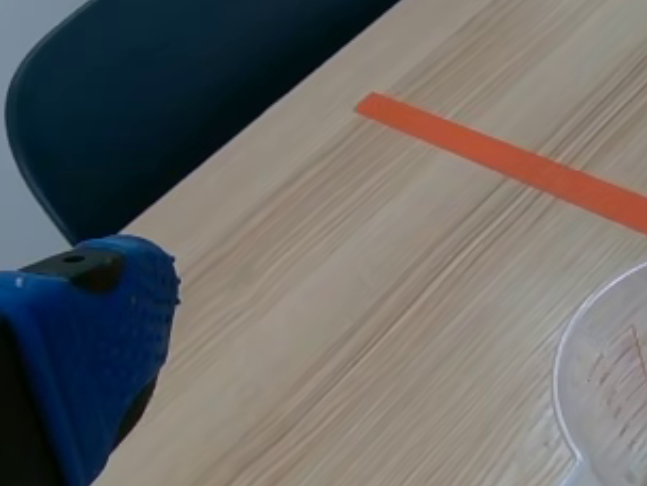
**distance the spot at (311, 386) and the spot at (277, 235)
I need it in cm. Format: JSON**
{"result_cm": 11.5}

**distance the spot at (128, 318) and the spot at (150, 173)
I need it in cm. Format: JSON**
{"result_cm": 51.0}

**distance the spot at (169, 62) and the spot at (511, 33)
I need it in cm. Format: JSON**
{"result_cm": 24.4}

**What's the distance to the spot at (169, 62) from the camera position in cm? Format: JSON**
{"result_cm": 61.7}

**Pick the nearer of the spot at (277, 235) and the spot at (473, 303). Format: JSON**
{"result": "spot at (473, 303)"}

